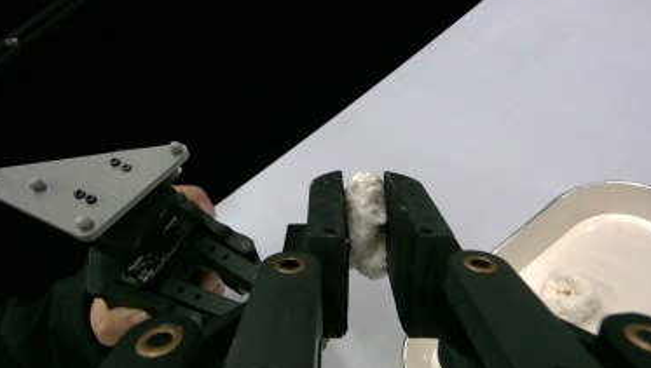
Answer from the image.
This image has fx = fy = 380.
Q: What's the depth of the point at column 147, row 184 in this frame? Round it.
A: About 7 in
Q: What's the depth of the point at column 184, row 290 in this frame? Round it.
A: About 8 in
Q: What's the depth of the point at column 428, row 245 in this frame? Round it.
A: About 3 in
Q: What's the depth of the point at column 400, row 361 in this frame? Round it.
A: About 8 in
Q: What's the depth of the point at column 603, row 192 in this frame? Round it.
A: About 8 in
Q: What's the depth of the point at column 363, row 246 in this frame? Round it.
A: About 4 in
